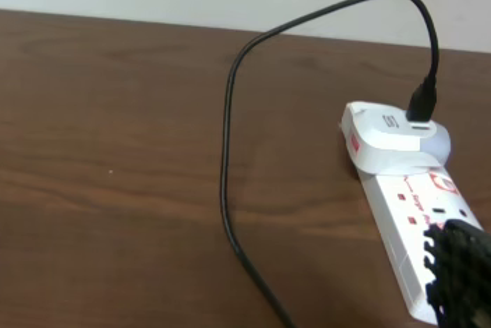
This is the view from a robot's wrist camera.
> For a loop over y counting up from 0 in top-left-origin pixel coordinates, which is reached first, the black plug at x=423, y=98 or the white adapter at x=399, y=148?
The black plug
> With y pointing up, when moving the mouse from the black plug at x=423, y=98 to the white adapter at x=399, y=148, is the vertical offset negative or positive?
Negative
